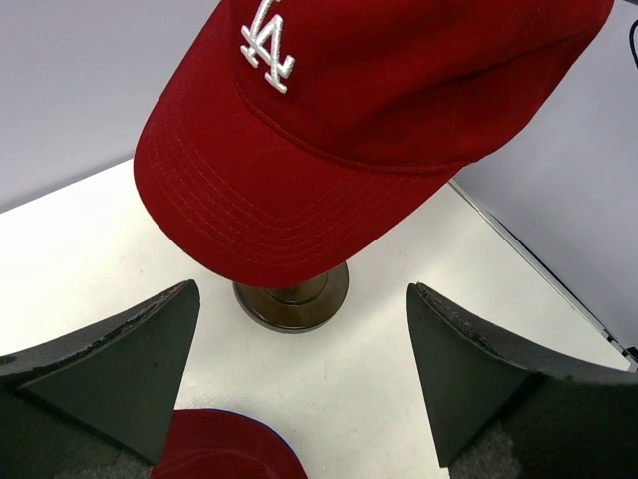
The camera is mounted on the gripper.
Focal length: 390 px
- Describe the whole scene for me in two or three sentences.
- A white tabletop with pale grey walls or panels behind it holds a stand with a round, dark, shiny base, and a red cap with a white logo is over it. Two dark gripper fingers reach in from the lower left and lower right. Part of a dark red item with a blue edge shows at the bottom of the frame.
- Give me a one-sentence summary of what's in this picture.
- A red baseball cap sits on a stand with a round base on a white surface, with dark gripper fingers in the foreground and part of another red item at the bottom.
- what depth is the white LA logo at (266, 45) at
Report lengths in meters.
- 0.151 m
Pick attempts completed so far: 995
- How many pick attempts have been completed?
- 995 pick attempts have been completed so far.
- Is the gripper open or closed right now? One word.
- Open
